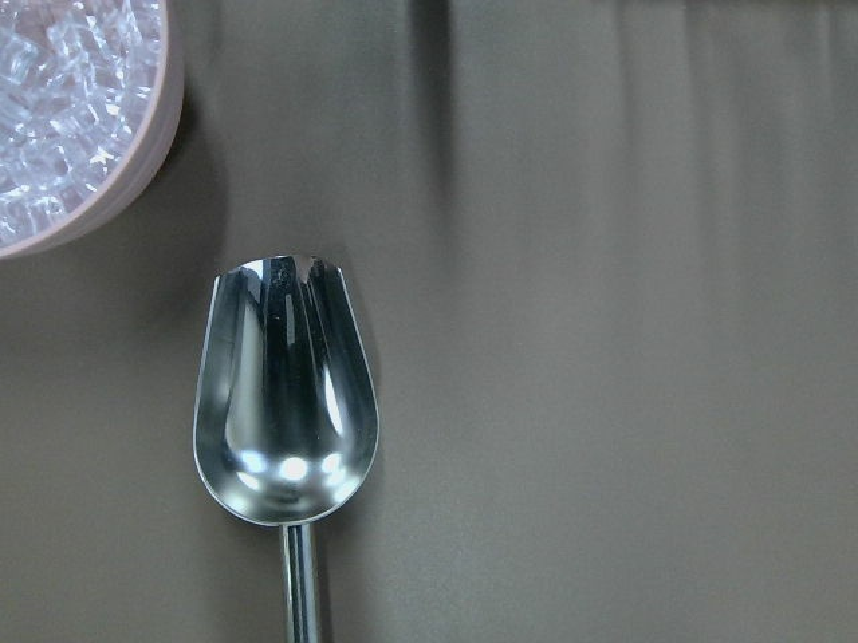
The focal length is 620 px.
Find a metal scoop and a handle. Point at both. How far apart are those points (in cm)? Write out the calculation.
Metal scoop: at (287, 415), depth ~ 34.2 cm
Handle: at (296, 539), depth ~ 32.5 cm
Offset across the image ~ 6.3 cm
Depth offset = 34.2 - 32.5 = 1.7 cm
Total distance = sqrt(offset across the image**2 + depth offset**2) = sqrt(6.3**2 + 1.7**2) = 6.5 cm
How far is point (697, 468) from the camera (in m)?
0.38
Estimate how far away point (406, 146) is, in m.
0.37
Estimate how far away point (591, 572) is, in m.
0.37
